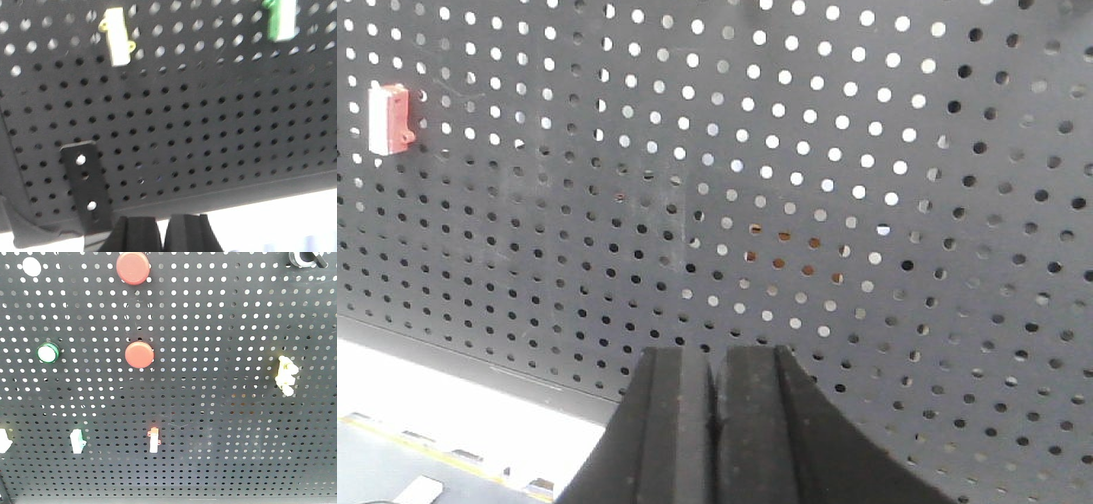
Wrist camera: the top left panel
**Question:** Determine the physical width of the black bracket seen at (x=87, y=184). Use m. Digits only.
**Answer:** 0.031

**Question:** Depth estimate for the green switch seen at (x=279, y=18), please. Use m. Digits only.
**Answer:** 0.261

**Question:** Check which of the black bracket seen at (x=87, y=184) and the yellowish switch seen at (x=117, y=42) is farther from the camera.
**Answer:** black bracket

